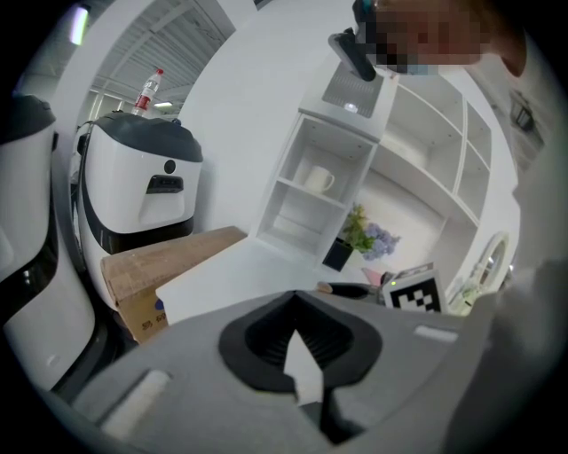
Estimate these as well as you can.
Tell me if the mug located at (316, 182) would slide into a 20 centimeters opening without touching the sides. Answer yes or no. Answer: Yes.
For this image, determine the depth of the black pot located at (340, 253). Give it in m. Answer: 0.530 meters.
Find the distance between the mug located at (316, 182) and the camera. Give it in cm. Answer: 47.5 centimeters.
